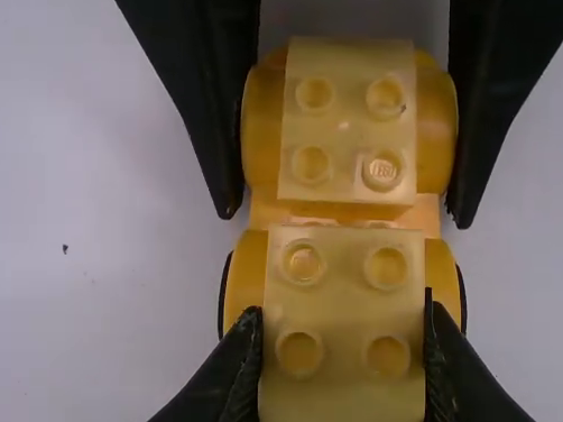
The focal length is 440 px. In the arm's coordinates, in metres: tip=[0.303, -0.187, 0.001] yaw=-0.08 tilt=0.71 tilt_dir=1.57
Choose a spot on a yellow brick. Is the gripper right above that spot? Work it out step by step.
Yellow brick: at (344, 349)
Where the gripper would land: (336, 320)
Offset right in the picture ~ 0.004 m
Offset up in the picture ~ 0.000 m
Picture right, in the arm's axes = (cos(yaw), sin(yaw)) = (cos(-0.08), sin(-0.08)) = (0.997, -0.080)
Picture up, in the arm's axes = (-sin(yaw), cos(yaw)) = (0.080, 0.997)
Move = offset right * picture right + offset up * picture up = 0.004 * (0.997, -0.080) + 0.000 * (0.080, 0.997) = (0.004, 0.000) m
Target = tip + move = (0.303, -0.187) + (0.004, 0.000) = (0.307, -0.187) m
Length of the move = sqrt(0.004**2 + 0.000**2) = 0.004 m
Lined up (within 0.02 m)? 0.004 < 0.02, so yes
